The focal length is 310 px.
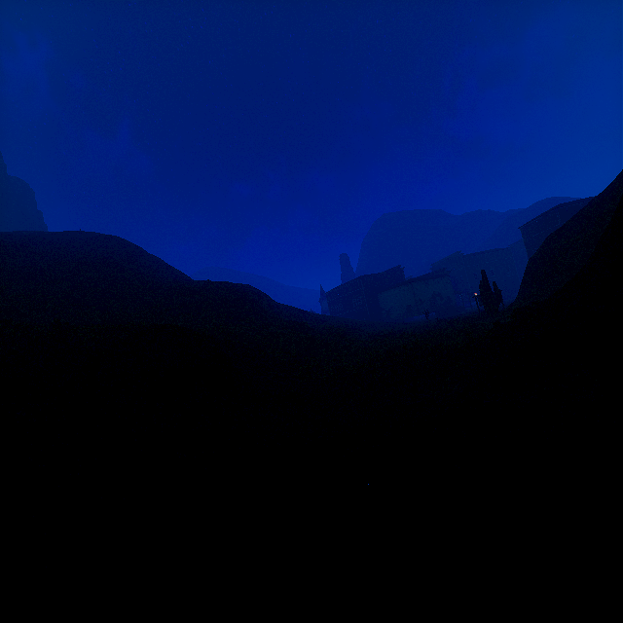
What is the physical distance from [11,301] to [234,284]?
63.9 ft

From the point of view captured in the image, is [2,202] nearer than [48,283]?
No

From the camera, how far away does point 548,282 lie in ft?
67.9

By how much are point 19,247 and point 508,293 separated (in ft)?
274

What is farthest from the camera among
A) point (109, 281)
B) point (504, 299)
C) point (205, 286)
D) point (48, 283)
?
point (504, 299)

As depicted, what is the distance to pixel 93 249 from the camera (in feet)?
120

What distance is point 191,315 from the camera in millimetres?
25891

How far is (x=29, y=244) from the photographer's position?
1364 inches

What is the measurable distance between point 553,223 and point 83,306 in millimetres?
54344

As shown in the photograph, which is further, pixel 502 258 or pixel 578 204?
pixel 502 258

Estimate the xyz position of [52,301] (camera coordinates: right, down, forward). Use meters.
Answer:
(-18.71, -0.74, 22.47)

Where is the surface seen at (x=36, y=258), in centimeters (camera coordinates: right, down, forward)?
(-2855, -551, 3234)

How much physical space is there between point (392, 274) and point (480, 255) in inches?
799

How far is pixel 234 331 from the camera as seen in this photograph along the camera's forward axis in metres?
19.3

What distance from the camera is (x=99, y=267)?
3272 cm

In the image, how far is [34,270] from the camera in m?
27.4

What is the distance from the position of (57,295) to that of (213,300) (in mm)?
11606

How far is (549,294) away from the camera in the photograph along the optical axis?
19.3 metres

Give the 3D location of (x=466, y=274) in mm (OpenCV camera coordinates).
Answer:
(34517, -8332, 69250)

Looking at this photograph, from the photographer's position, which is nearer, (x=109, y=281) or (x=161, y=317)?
(x=161, y=317)

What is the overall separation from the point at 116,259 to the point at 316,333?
25.5 meters

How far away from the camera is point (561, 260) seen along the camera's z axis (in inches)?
816

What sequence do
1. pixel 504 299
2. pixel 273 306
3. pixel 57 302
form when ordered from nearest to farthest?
pixel 57 302 → pixel 273 306 → pixel 504 299
